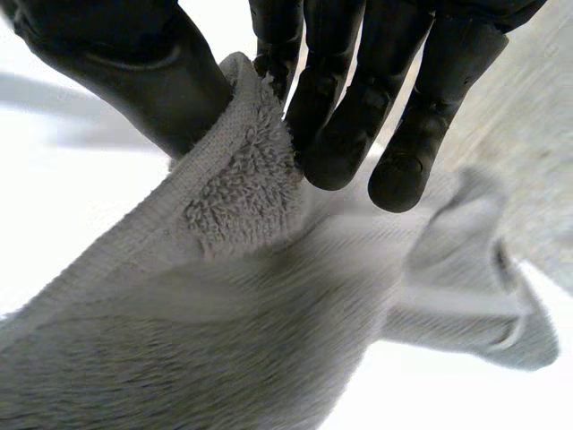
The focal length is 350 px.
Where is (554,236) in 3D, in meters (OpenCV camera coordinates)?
(0.431, 0.038, 0.555)

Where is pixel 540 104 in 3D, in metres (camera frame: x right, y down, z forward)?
(0.408, -0.171, 0.554)

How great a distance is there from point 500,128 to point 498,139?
0.059ft

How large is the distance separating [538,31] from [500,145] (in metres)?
0.179

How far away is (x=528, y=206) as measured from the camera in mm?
574

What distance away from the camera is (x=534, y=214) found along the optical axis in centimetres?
56.9

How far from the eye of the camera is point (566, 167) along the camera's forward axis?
1.768 feet

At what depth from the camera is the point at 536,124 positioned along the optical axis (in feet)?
1.833

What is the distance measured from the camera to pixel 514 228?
23.19 inches

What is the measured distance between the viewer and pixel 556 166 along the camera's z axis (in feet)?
1.794

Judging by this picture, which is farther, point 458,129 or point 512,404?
point 458,129

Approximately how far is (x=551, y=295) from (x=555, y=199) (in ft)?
0.491

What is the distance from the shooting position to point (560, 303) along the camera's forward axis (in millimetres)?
516

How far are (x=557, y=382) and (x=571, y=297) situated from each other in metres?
0.219

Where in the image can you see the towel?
(241, 179)

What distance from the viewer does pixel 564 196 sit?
543 mm
